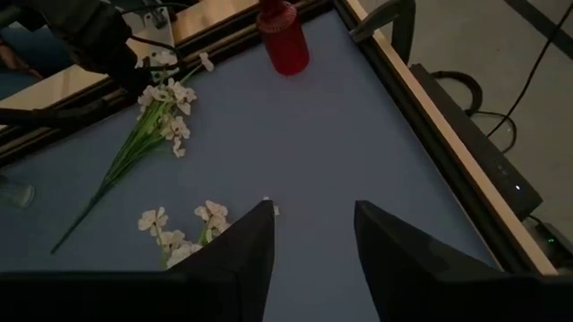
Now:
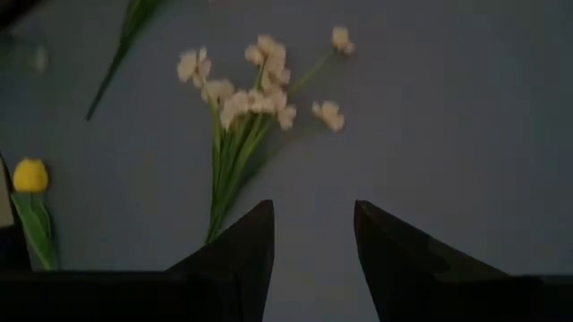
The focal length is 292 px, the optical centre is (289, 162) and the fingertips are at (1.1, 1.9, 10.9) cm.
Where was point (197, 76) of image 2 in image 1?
[154, 227]
